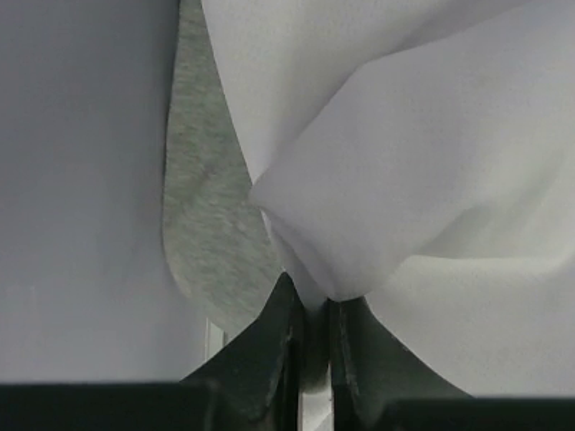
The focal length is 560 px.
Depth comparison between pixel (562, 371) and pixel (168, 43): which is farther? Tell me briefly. Pixel (168, 43) is the more distant one.
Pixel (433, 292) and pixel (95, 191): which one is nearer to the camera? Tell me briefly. Pixel (433, 292), I think.
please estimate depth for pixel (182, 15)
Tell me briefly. Looks like 0.207 m.
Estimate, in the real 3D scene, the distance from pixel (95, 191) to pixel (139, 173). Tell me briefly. 0.029 m
